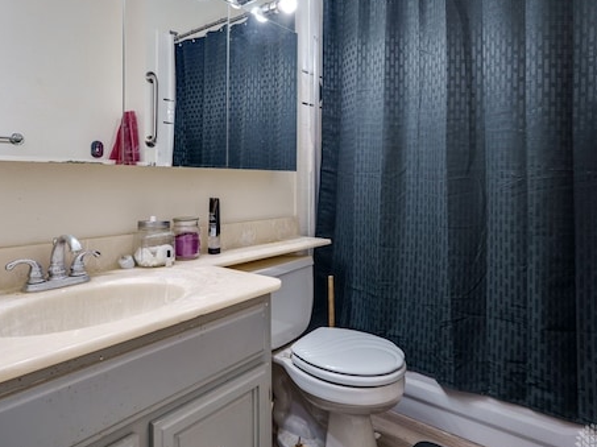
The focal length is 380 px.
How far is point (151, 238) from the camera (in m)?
1.225
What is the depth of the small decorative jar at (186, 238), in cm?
132.3
